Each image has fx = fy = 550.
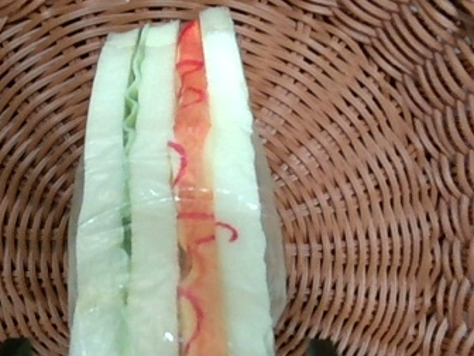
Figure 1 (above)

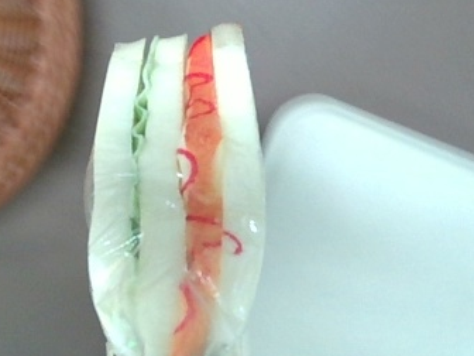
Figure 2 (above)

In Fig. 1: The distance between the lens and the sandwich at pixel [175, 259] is 13 centimeters.
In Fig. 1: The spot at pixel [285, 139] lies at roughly 22 centimeters from the camera.
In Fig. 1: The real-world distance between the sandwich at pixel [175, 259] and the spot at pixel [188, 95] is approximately 5 centimeters.
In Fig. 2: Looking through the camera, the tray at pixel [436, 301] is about 43 centimeters away.
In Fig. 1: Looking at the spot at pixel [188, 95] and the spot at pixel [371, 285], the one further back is the spot at pixel [371, 285].
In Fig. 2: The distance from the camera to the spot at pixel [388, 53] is 39 centimeters.
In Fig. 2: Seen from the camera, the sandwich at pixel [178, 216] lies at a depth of 14 centimeters.
